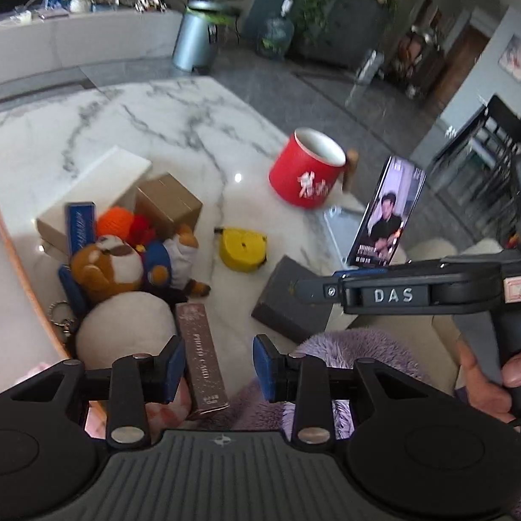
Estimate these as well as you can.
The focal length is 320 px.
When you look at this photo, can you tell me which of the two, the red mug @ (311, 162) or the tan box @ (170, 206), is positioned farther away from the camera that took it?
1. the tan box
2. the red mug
2

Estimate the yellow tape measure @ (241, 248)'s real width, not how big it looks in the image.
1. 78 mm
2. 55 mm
2

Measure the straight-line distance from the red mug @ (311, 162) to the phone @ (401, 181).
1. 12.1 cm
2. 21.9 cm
1

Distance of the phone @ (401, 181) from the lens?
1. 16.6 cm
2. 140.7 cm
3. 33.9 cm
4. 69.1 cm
3

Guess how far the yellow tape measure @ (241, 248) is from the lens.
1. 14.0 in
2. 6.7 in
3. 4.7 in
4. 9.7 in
1

